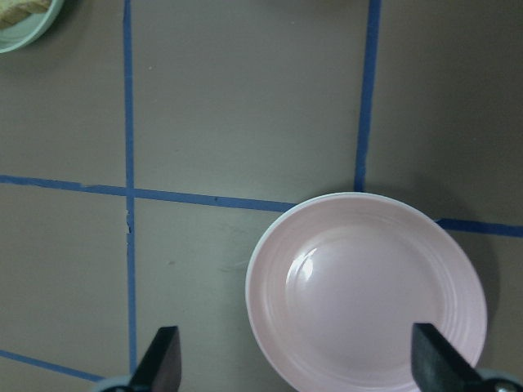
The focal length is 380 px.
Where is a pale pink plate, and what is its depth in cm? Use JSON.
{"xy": [349, 269], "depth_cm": 35.6}
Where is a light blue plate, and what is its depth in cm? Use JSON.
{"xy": [19, 36], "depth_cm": 42.0}
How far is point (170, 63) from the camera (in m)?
0.38
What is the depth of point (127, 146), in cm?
41.1
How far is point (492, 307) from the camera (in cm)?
33.1
